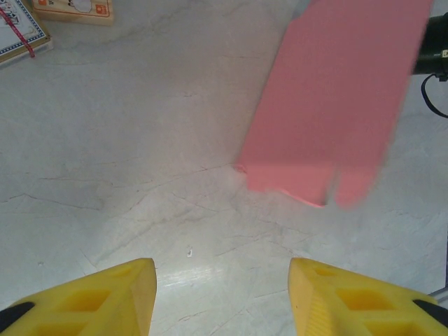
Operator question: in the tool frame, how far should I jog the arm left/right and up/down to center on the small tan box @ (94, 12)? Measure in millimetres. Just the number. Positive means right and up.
[-107, 91]
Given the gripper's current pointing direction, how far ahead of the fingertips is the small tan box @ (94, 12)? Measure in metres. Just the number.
0.198
